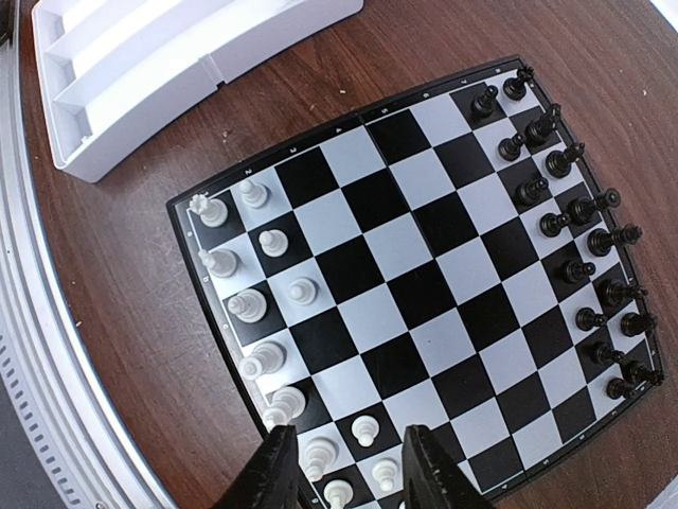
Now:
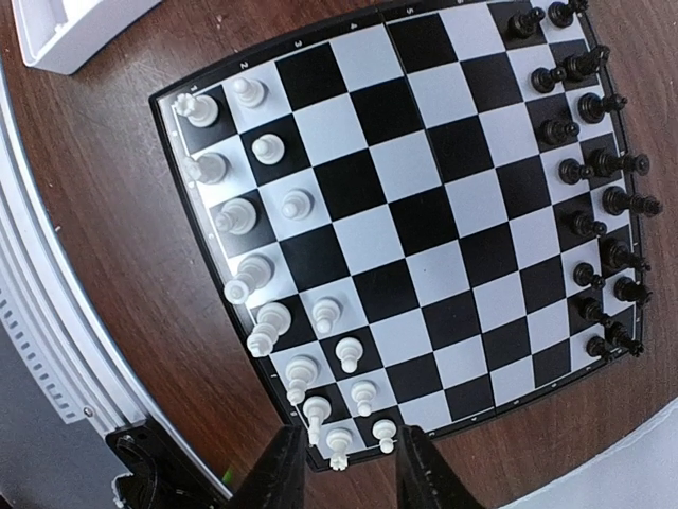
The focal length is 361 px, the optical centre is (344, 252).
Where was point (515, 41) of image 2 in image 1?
[479, 122]
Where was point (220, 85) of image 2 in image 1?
[228, 190]
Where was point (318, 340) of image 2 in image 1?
[333, 422]
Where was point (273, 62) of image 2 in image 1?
[273, 167]
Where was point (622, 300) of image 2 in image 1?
[631, 336]
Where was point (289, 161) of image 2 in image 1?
[293, 253]
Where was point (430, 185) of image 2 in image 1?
[423, 260]
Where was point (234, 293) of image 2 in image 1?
[248, 368]
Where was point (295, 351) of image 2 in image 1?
[311, 434]
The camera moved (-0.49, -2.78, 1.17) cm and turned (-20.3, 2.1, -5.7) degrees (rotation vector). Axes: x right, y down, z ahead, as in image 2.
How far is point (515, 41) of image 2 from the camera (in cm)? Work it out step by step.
In image 1: (479, 122)
Lens distortion: too large to triangulate
Estimated depth ≈ 16.9 cm
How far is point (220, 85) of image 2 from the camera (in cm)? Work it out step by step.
In image 1: (228, 190)
Lens distortion: too large to triangulate
Estimated depth ≈ 17.6 cm
